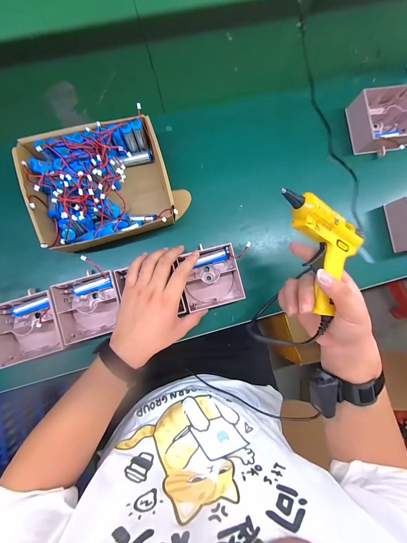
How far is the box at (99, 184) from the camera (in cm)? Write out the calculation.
Edges: (37, 237), (189, 193)
Physical size ≈ 27.8 cm
Apparent size = √((189 − 37)² + (237 − 193)²) = 158 px
Focal length ≈ 220 px
Depth = focal length × physical size / apparent size = 220 × 27.8 / 158 = 38.7 cm
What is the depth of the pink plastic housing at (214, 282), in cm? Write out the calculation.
Edges: (182, 299), (242, 283)
Physical size ≈ 11.3 cm
Apparent size = √((242 − 182)² + (299 − 283)²) = 62 px
Depth = focal length × physical size / apparent size = 220 × 11.3 / 62 = 40.1 cm
